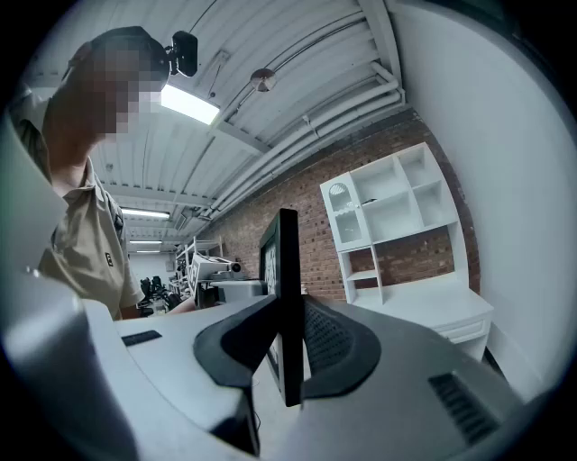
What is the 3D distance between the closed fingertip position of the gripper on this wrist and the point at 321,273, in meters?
1.568

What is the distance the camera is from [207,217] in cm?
292.2

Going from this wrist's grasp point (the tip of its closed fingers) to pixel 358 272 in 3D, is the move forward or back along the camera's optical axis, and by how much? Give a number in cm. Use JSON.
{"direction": "forward", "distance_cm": 111.8}

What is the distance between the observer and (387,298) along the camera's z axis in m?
0.963

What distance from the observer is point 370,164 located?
39.21 inches

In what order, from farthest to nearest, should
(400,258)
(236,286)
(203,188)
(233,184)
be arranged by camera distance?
(203,188), (233,184), (400,258), (236,286)

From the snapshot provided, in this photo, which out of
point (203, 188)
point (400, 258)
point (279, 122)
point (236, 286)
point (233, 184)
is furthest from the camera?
point (203, 188)

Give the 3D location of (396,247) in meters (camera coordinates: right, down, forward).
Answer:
(1.013, 0.172, 1.114)

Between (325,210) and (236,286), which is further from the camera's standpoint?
(325,210)

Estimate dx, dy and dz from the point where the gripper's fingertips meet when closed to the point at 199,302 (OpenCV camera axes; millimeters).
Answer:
(-145, 68, 78)

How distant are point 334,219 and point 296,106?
1.415 metres

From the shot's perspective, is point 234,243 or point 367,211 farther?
point 234,243

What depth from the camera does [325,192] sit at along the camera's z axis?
1.235 metres

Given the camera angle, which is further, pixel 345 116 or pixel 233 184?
pixel 233 184

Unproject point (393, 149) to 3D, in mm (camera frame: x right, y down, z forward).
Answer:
(1083, -853, 1110)

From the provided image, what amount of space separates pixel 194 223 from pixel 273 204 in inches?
101.01

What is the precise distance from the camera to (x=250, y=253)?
235.8 cm

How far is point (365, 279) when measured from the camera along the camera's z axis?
4.129 feet

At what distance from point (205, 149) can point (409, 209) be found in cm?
252.8

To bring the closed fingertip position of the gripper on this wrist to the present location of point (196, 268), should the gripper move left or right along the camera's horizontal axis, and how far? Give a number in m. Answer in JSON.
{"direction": "left", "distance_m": 0.158}

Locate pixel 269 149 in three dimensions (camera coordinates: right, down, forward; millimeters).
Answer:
(-329, -1190, 1846)

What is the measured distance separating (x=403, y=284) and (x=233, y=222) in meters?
2.946

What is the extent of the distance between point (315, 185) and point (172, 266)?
4.563 m

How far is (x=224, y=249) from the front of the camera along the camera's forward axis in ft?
9.662

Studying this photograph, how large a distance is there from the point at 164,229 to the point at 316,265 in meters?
4.075

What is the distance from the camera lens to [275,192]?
2.058 metres

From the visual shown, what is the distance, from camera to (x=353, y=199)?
1073 mm
